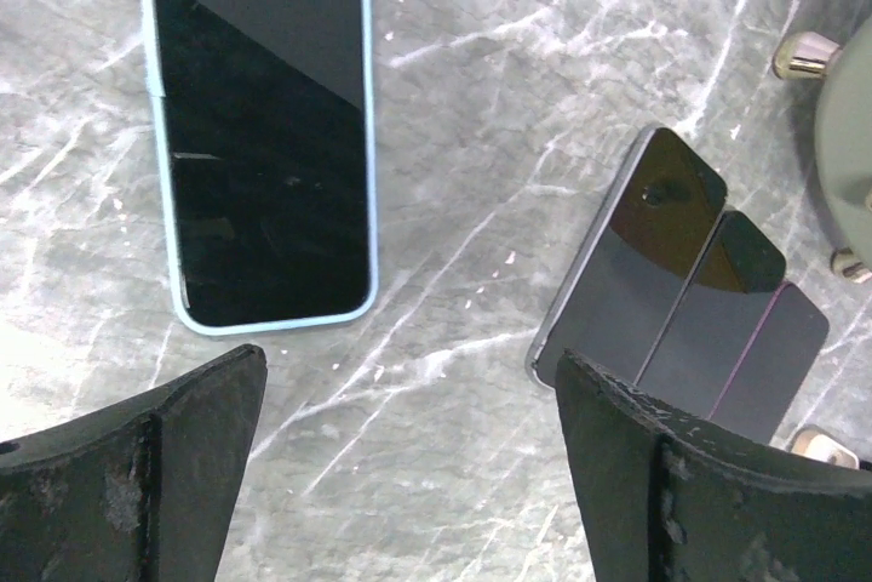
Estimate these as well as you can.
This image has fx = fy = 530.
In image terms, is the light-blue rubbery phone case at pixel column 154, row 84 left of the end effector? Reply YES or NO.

YES

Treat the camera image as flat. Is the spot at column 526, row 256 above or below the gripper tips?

above

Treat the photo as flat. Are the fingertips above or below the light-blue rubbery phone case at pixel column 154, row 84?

below

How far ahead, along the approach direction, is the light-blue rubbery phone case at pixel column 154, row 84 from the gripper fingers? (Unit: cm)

7.7 centimetres

